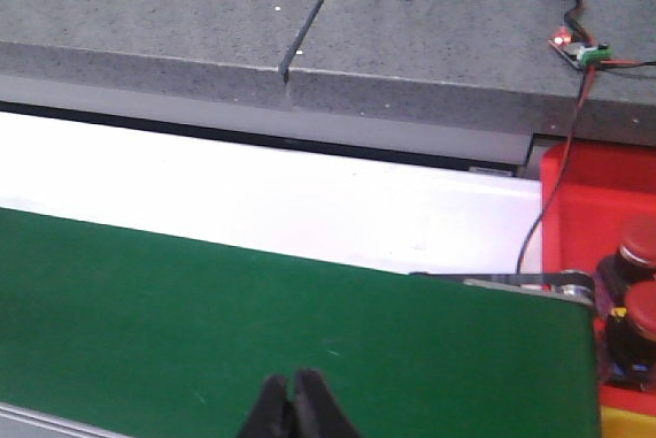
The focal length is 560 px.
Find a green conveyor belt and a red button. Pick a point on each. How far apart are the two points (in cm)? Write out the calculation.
Green conveyor belt: pixel (138, 333), depth ≈ 36.1 cm
Red button: pixel (641, 298), depth ≈ 33.8 cm
Difference in the image plane ≈ 30.6 cm
Depth difference = 36.1 - 33.8 = 2.3 cm
Straight-line distance = sqrt(difference in the image plane^2 + depth difference^2) = sqrt(30.6^2 + 2.3^2) = 30.7 cm
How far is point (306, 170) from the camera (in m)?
0.556
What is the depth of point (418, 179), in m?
0.533
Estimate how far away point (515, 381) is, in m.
0.320
